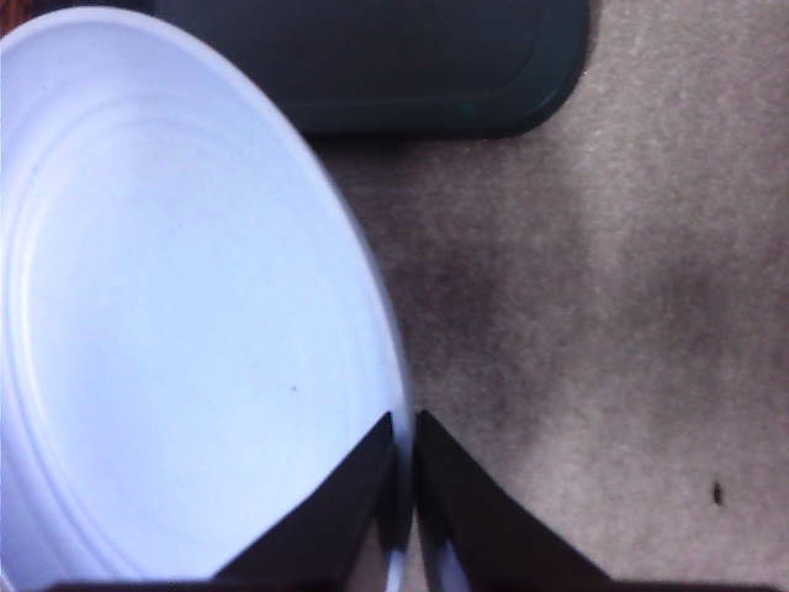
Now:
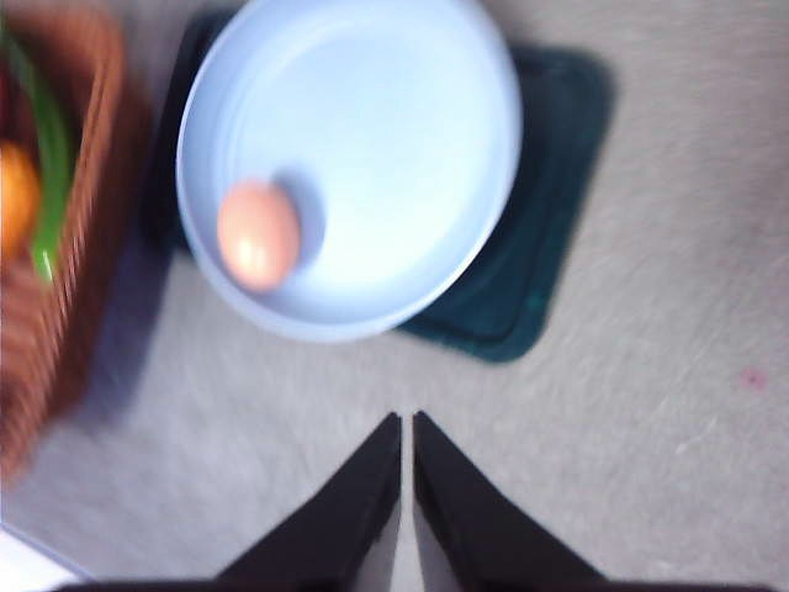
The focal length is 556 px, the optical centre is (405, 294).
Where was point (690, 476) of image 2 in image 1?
out of view
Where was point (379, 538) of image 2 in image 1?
on the gripper
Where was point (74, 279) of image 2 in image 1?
out of view
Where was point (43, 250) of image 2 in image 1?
out of view
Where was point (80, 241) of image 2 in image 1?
out of view
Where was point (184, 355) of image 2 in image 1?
hidden
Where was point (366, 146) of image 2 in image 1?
out of view
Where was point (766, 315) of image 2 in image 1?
out of view
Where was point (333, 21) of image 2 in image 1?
out of view
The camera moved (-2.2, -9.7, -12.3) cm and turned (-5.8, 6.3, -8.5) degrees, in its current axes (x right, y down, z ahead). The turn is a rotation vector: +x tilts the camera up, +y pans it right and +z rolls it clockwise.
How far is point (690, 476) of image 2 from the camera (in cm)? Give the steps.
Match in image 1: out of view, so can't triangulate
Estimated depth ≈ 25.8 cm
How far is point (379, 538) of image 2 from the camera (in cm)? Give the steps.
Match in image 1: it moves with the camera, so can't triangulate
Estimated depth ≈ 7.7 cm
